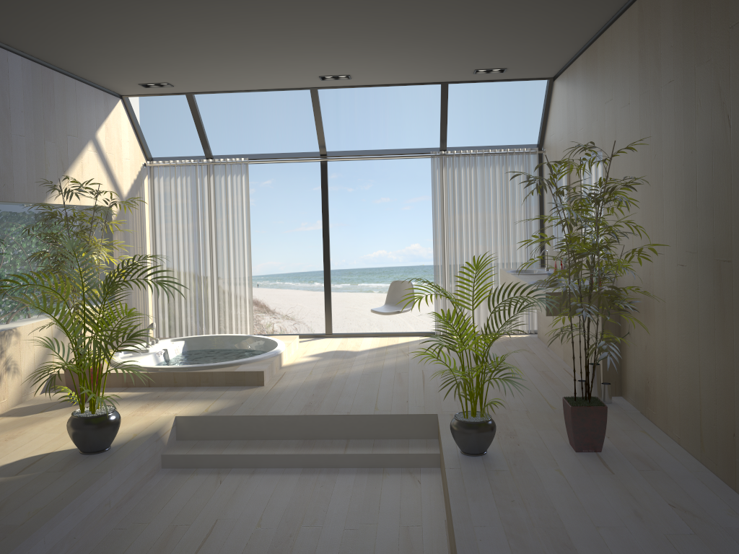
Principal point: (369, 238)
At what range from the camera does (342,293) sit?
17.7 m

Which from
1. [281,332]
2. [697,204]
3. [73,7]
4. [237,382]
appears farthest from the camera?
[281,332]

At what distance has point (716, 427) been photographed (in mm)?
3202

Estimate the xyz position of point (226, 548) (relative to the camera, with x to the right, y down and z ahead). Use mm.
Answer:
(-702, 1527, 3145)

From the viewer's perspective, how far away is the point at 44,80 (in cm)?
540

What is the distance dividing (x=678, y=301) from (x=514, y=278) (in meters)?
2.50

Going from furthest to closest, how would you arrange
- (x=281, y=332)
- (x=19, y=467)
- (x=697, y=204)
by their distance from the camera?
1. (x=281, y=332)
2. (x=19, y=467)
3. (x=697, y=204)

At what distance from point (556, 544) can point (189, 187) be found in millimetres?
5883

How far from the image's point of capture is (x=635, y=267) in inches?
170

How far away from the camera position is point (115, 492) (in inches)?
140

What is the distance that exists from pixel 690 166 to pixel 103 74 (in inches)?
196

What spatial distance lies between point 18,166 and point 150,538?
3176mm

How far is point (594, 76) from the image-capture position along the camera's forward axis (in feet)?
16.9

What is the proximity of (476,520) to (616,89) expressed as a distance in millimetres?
3205

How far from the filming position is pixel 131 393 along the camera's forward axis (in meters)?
5.14

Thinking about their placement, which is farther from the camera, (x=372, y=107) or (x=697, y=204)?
(x=372, y=107)

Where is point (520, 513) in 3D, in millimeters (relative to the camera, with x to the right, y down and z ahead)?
(676, 1231, 2855)

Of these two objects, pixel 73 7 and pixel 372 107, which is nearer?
pixel 73 7

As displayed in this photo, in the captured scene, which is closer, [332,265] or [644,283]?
[644,283]

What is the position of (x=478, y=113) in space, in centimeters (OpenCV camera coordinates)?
(292, -337, 1718)

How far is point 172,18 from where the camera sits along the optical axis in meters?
4.37

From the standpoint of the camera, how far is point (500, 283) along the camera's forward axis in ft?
23.2

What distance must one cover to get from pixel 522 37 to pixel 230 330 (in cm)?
453
